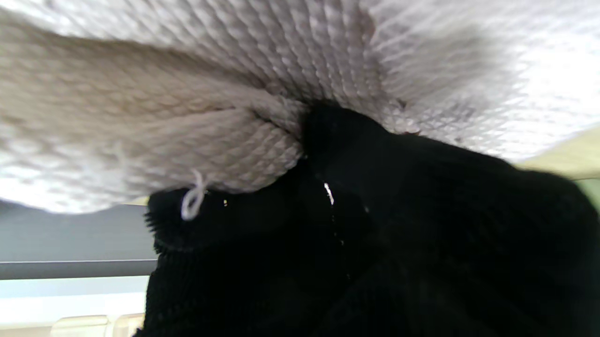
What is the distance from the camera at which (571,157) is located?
12.5cm

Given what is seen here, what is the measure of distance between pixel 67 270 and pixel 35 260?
0.151 ft

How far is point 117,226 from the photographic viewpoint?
0.432 meters

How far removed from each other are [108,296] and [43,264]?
11.1 cm

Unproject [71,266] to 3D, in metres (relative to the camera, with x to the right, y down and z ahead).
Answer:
(-0.370, 0.160, 0.405)

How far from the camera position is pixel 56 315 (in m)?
0.384

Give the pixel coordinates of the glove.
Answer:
(375,233)

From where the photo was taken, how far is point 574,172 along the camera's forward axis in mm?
148

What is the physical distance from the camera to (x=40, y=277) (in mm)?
389

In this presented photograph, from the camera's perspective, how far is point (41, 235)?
39.4cm

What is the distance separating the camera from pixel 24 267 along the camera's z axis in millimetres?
384

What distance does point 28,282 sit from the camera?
38.3 centimetres

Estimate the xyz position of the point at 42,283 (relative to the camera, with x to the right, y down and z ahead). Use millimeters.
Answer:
(-403, 181, 389)
